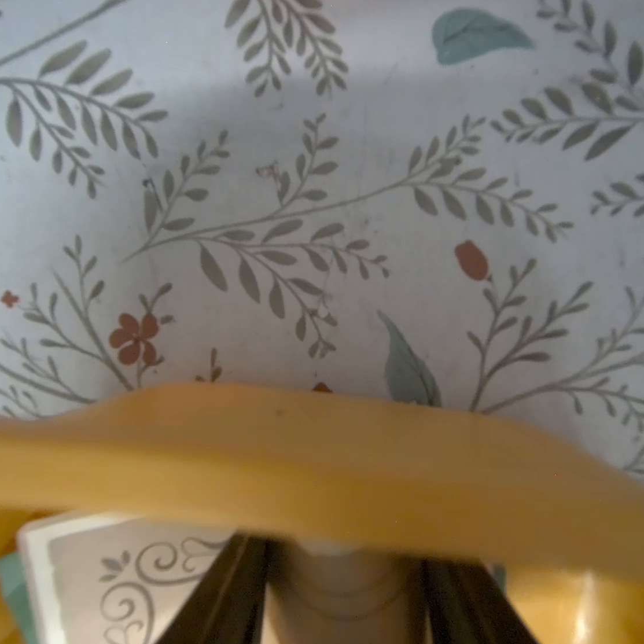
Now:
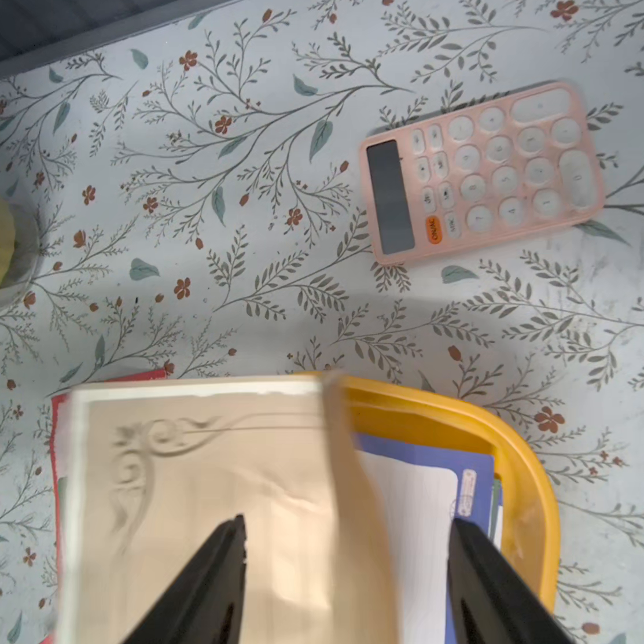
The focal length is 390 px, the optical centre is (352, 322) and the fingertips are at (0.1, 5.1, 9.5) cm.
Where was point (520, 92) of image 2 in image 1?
out of view
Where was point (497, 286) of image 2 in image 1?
[584, 69]
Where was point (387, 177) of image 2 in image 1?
out of view
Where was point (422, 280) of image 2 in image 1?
[380, 57]
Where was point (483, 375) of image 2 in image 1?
[543, 312]
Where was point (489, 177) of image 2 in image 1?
out of view
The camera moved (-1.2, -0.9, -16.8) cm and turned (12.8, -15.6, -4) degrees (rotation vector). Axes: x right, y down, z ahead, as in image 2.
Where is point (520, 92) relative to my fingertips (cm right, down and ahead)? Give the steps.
Match in image 1: out of view, so can't triangulate
Depth by eye ≈ 25.1 cm
Right of the camera ≈ 10.8 cm
Down from the camera ≈ -13.8 cm
Offset = (right, down, depth) − fingertips = (10.8, -13.8, 25.1) − (0.1, 5.1, 9.5) = (10.7, -18.9, 15.6) cm
Is that point where the fingertips would close? no
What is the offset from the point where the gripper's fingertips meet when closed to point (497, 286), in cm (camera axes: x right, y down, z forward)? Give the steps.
Match in image 1: (584, 69)
Lens distortion: small
Without the rotation = (584, 69) rotated by (-12.8, 15.6, 4) degrees = (735, 159)
Disparity in x = 735 − 497 = 238 px
Pixels from centre = 735 − 352 = 383 px
Depth = (focal length × move right − pixels from centre × move ahead) ÷ disparity = (390 × (-1.2) − 383 × (-16.8)) ÷ 238 = (-468 − (-6434.4)) ÷ 238 = 5966.4 ÷ 238 = 25.1 cm
Right of the camera = (x − centre x) × depth ÷ focal length = (497 − 352) × 25.1 ÷ 390 = 9.3 cm
Down from the camera = (y − centre y) × depth ÷ focal length = (286 − 322) × 25.1 ÷ 390 = -2.3 cm
Offset = (right, down, depth) − fingertips = (9.3, -2.3, 25.1) − (0.1, 5.1, 9.5) = (9.2, -7.4, 15.6) cm
Is that point where the fingertips would close? no
